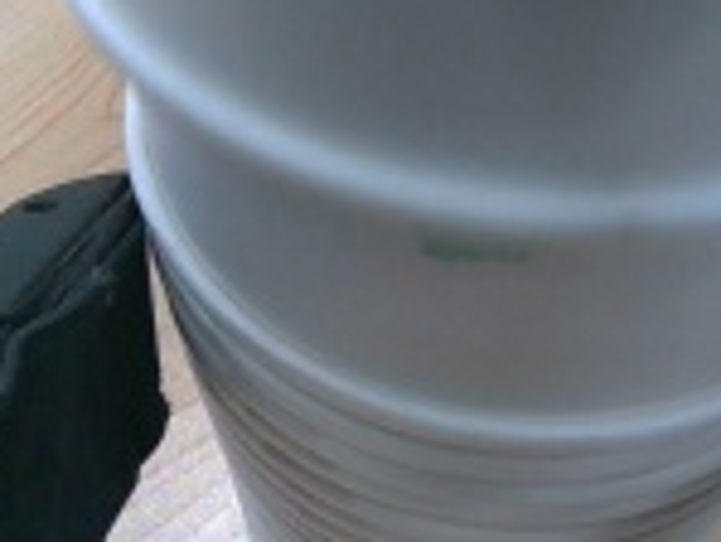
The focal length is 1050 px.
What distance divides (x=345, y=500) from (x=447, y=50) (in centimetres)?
4.9

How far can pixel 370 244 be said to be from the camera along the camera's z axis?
0.06 m

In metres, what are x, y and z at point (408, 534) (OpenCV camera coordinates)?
(0.004, 0.022, 0.088)

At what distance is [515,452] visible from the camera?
72 mm

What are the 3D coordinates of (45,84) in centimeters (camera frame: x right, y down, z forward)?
(-6.6, -4.0, 23.0)

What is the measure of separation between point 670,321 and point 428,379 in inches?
0.65

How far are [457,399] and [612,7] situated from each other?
0.106 ft

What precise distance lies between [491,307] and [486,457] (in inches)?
0.64

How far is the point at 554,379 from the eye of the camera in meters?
0.07

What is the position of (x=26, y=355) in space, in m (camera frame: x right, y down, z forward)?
(-0.024, 0.006, 0.078)

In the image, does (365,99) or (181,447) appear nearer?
(365,99)

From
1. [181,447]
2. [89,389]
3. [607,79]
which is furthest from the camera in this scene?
[181,447]

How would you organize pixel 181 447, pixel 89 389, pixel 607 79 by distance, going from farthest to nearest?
pixel 181 447, pixel 89 389, pixel 607 79

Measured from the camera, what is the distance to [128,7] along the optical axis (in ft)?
0.19

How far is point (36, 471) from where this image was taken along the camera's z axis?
0.260ft

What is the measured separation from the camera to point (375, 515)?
8.8 cm

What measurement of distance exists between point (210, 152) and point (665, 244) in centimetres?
2.7

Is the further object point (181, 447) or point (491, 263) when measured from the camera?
point (181, 447)

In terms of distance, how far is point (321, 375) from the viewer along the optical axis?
73 mm

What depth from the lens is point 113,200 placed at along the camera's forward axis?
0.10 metres

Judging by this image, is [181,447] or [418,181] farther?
[181,447]

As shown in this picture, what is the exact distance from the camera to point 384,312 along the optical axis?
6.5cm
